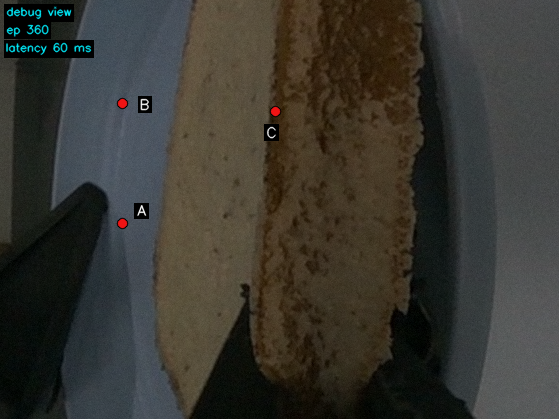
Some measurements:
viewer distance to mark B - 26.7 centimeters
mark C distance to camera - 8.5 centimeters
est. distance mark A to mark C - 19.6 centimeters
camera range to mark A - 27.2 centimeters
